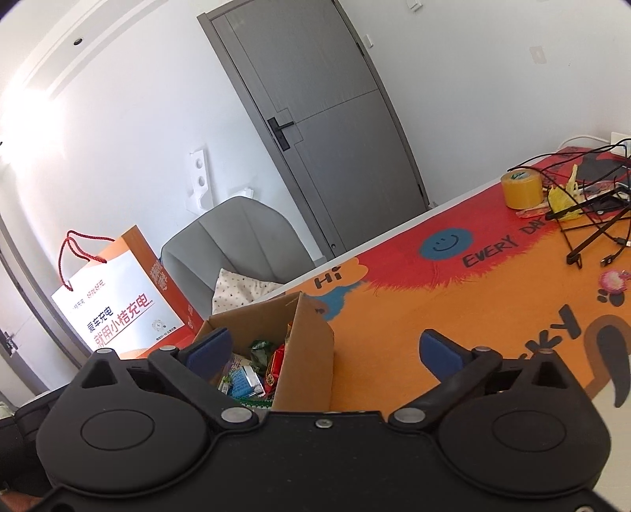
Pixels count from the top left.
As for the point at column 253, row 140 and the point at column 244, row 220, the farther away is the point at column 253, row 140.
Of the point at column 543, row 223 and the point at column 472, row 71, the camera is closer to the point at column 543, row 223.
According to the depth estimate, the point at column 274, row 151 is 70 in from the camera.
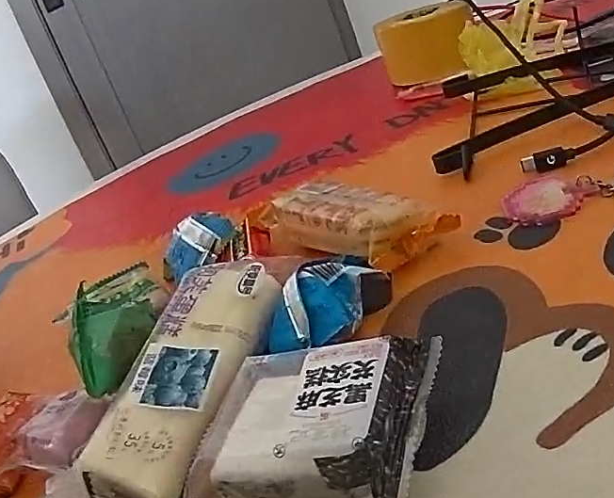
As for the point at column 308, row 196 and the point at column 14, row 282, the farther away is the point at column 14, row 282.
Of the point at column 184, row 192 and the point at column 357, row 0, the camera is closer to the point at column 184, row 192.
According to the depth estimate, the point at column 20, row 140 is 76 in from the camera.
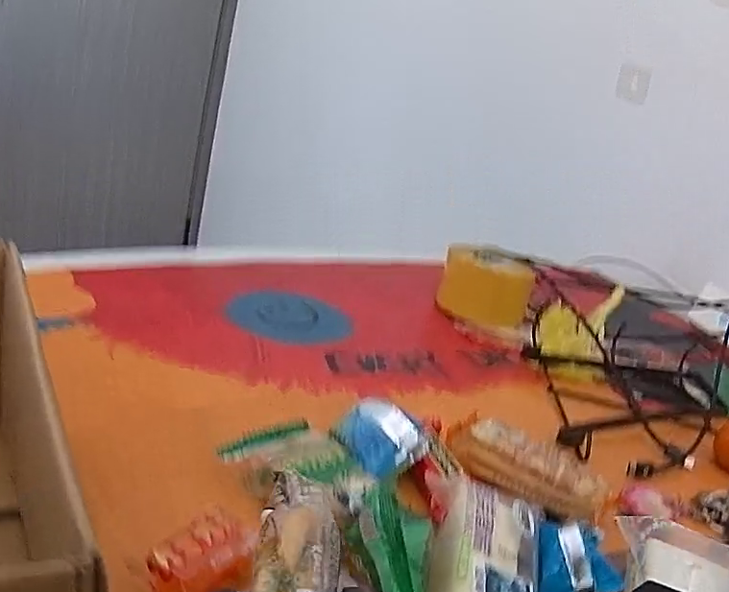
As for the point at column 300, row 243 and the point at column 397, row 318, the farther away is the point at column 300, row 243.
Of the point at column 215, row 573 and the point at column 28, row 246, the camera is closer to the point at column 215, row 573.
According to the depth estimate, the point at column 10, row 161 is 69 in from the camera.
